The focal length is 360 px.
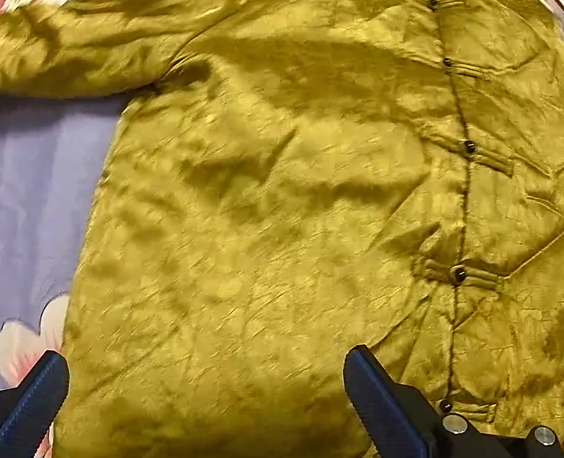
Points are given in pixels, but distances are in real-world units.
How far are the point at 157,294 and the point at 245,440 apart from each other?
9.8cm

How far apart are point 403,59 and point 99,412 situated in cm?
32.5

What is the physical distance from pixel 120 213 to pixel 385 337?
17.2 centimetres

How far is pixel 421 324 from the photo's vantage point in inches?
8.13

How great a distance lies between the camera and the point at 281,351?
0.19m

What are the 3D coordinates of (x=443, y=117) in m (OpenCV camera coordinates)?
(0.124, -0.083, 0.245)

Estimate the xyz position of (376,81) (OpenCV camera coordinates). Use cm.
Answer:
(7.2, -10.6, 24.4)

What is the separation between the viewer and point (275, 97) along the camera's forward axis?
226 millimetres

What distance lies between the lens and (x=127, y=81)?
0.22 metres

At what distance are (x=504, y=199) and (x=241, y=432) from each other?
9.28 inches

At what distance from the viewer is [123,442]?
0.17 m

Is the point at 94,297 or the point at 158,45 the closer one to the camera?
the point at 94,297

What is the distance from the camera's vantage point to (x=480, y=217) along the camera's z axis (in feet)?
0.74

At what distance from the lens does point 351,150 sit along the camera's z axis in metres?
0.23

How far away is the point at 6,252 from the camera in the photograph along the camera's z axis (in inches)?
8.32

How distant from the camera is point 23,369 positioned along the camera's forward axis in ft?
0.64

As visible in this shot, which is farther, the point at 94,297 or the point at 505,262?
the point at 505,262

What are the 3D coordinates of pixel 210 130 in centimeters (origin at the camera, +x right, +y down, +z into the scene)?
(-4.3, -6.2, 21.7)

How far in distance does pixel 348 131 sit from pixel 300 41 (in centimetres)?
8.1

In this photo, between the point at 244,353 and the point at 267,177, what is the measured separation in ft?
0.33

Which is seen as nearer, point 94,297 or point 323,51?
point 94,297
